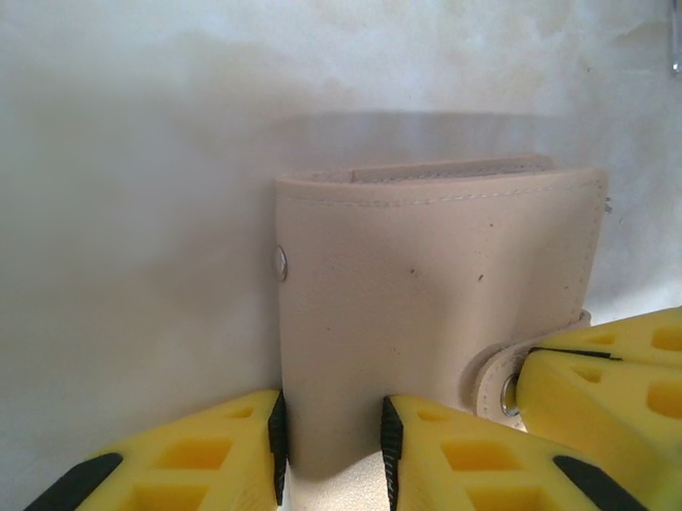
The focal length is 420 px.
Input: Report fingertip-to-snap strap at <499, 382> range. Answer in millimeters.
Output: 38mm
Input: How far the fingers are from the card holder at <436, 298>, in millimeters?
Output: 35mm
